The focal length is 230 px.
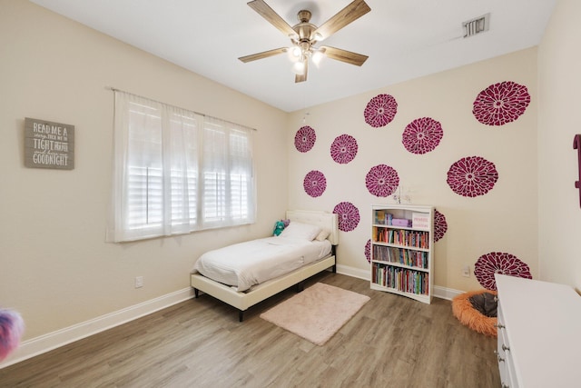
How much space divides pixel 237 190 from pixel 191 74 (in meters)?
1.60

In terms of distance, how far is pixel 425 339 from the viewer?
207cm

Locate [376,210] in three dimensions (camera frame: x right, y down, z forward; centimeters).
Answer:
(117, 22, 316)

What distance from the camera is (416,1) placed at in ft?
5.95

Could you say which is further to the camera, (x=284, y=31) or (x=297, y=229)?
(x=297, y=229)

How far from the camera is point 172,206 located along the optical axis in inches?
106

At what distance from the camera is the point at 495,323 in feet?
6.81

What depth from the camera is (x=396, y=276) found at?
294cm

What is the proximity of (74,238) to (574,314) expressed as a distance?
3472mm

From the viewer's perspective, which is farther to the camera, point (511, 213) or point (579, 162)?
point (511, 213)

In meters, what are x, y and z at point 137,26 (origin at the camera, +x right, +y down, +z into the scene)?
(-1.41, -1.54, 2.12)

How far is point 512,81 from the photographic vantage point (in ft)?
8.12

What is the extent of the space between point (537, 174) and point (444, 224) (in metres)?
0.99

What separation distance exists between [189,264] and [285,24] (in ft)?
8.93

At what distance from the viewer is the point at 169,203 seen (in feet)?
8.55

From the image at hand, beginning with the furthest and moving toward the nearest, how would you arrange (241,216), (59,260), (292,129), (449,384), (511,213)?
(292,129), (241,216), (511,213), (59,260), (449,384)

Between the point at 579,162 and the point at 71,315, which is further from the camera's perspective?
the point at 71,315

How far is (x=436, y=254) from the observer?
2.93 metres

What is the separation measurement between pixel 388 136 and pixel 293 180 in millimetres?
1782

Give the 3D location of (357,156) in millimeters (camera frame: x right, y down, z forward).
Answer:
(1026, -572, 3551)

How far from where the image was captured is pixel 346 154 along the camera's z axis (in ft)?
12.0

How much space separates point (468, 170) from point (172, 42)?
11.6ft

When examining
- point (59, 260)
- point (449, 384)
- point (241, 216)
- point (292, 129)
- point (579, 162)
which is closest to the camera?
point (579, 162)
